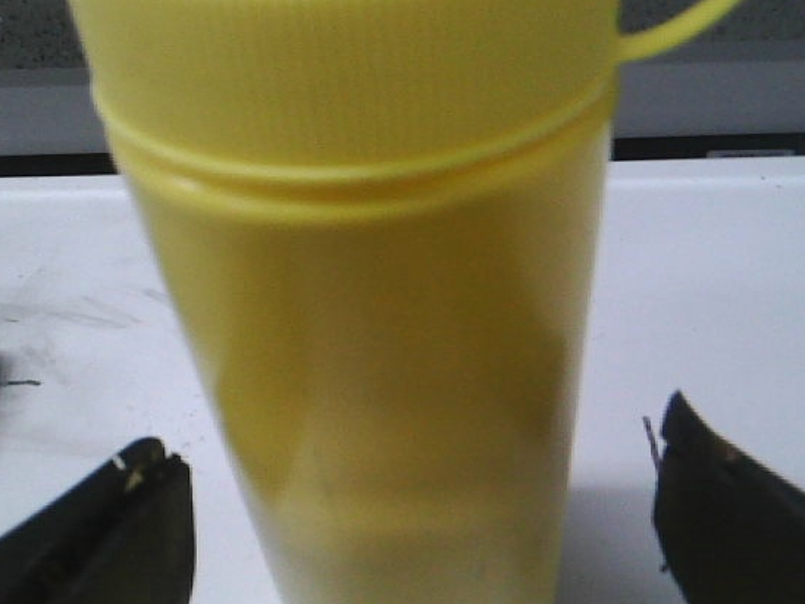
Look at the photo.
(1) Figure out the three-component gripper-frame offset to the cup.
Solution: 0.01m to the left; 0.06m up; 0.03m back
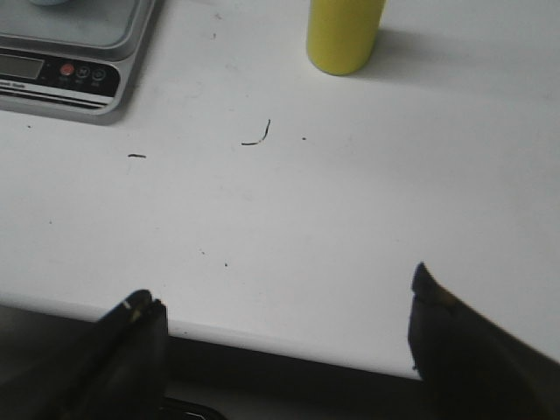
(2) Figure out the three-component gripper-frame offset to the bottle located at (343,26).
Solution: 0.05m to the right; 0.08m up; 0.28m forward
